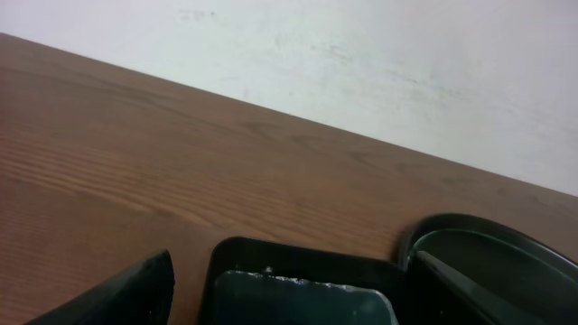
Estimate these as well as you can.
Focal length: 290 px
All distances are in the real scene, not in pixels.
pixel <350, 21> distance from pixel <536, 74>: 14.9 in
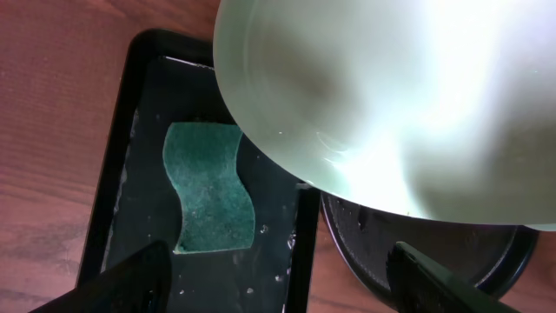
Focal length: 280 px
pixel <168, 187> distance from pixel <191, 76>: 4.3 in
